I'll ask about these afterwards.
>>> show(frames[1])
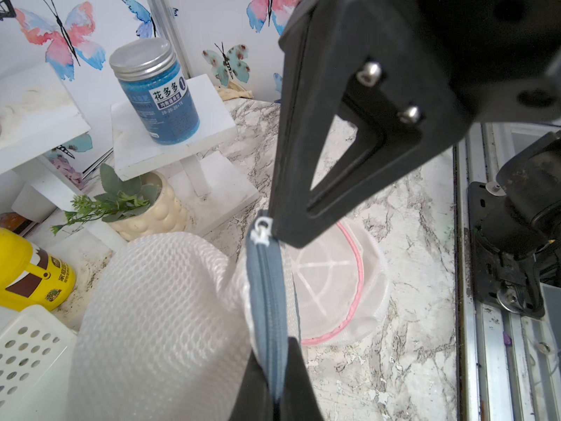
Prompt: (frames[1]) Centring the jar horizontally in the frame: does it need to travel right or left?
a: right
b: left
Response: a

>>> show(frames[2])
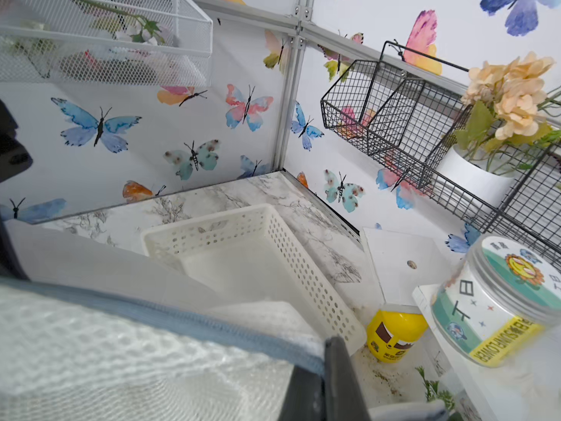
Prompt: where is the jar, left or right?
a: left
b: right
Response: b

